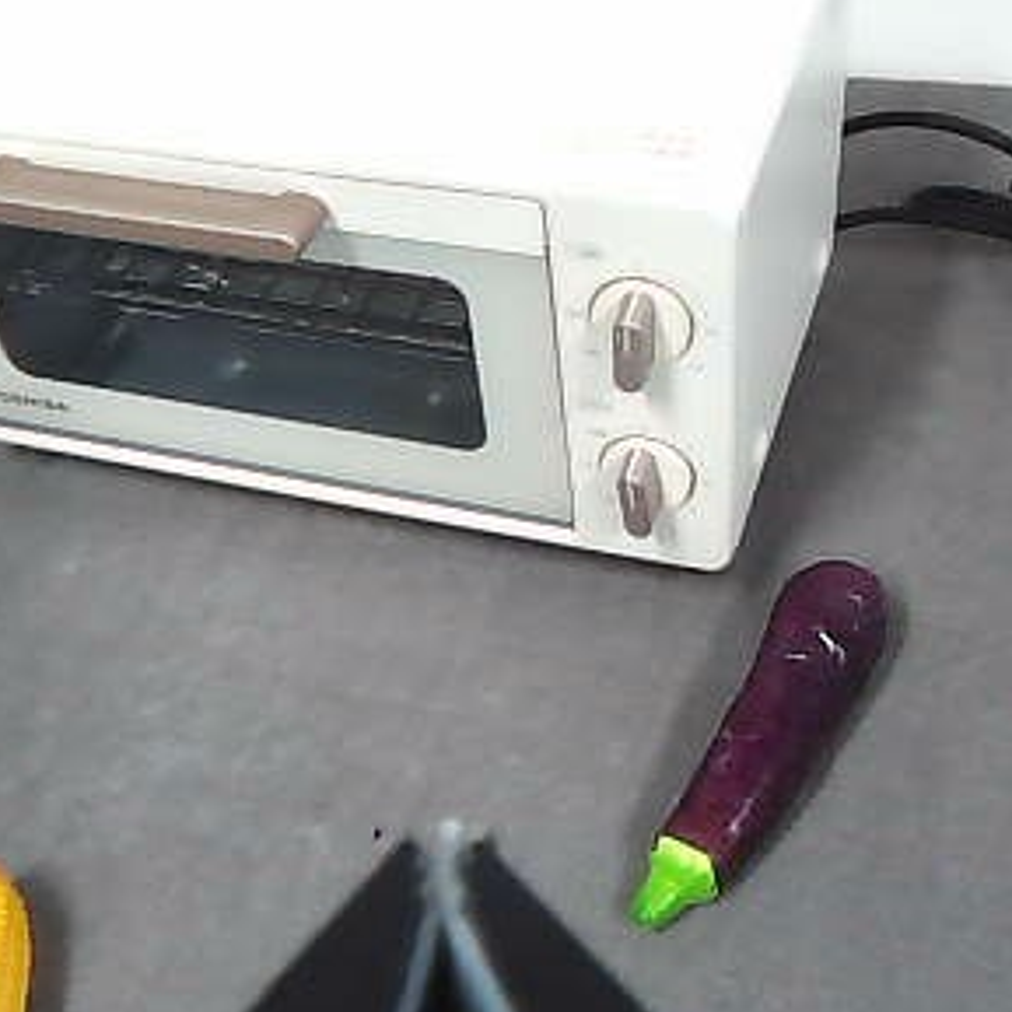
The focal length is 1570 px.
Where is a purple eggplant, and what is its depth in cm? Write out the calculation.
Position in the image: (821, 646)
Edge pixels: (720, 729), (811, 775)
Span in pixels = sqrt((811 - 720)**2 + (775 - 729)**2) = 102 px
True span ~ 3.7 cm
Distance = focal length * true span / span in pixels = 1570 * 3.7 / 102 = 57.0 cm
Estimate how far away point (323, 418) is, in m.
0.645
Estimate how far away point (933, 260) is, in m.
0.779
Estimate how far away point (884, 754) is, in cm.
59.6
